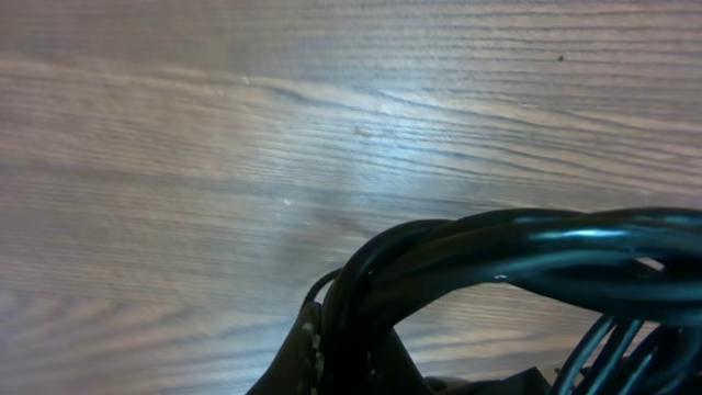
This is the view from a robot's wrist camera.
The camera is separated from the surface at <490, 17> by 252 mm.
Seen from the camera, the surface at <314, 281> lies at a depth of 251 mm.
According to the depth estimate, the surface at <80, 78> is 239 mm from the camera.
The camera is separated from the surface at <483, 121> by 253 mm.
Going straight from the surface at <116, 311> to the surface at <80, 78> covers 161 mm.
